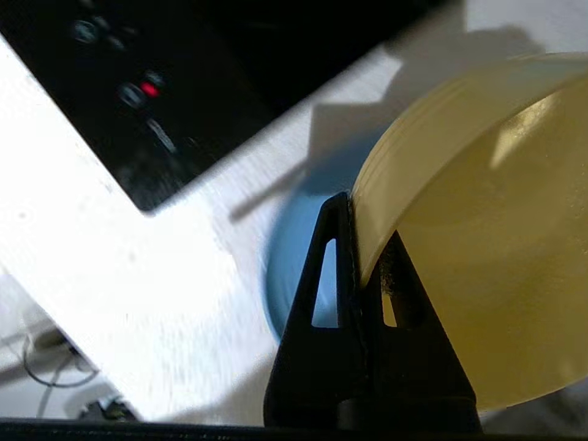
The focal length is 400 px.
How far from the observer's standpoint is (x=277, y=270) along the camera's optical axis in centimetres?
28.4

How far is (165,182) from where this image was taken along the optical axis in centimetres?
28.4

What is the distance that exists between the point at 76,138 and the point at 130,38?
0.076 m

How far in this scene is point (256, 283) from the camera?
0.983 feet

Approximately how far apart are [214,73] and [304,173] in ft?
0.299

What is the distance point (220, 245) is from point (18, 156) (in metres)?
0.148

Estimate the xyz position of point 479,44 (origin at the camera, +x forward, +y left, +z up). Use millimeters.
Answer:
(275, -131, 124)

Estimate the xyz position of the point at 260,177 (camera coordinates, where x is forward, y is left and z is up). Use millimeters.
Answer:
(289, 24, 31)

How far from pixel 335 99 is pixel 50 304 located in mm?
247

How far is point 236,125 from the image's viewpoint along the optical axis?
0.917 feet

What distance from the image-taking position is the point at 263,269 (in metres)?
0.297

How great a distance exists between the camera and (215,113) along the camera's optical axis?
10.90 inches

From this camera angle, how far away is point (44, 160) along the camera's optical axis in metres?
0.278

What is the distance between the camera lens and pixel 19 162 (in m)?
0.277
